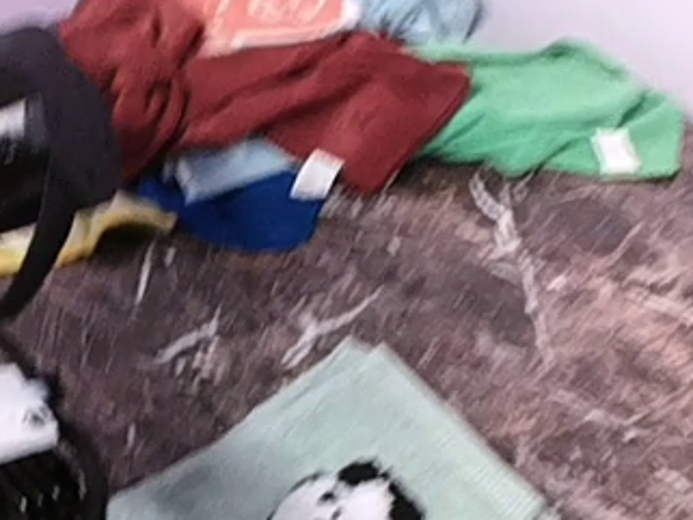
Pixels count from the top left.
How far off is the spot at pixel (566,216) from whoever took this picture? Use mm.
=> 450mm
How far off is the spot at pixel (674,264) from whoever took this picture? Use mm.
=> 407mm
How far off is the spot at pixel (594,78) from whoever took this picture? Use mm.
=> 531mm
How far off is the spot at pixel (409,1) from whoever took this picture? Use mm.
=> 661mm
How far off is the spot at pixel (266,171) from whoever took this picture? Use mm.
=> 484mm
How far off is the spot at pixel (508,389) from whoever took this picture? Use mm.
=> 351mm
